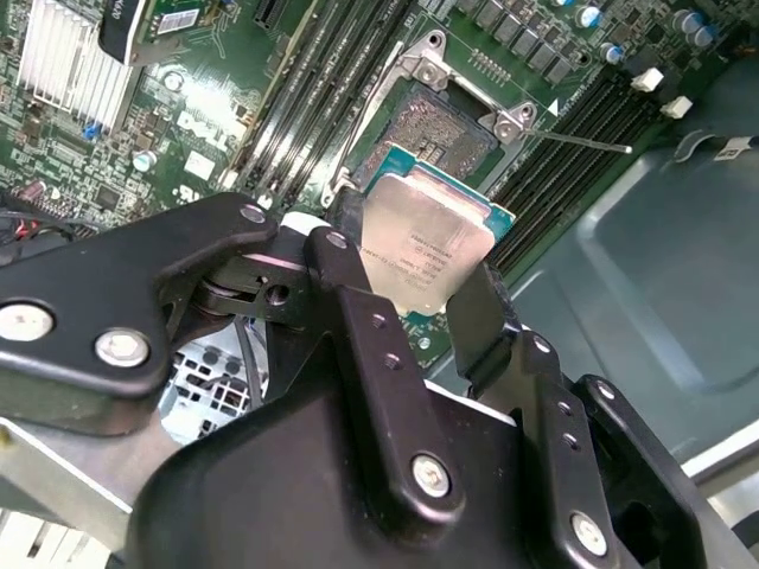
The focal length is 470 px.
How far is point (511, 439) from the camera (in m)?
0.087
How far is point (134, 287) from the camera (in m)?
0.071
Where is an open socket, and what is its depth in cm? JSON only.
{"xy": [440, 125], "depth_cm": 22.9}
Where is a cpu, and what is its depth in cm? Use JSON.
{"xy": [428, 244], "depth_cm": 14.7}
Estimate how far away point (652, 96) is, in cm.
21.0
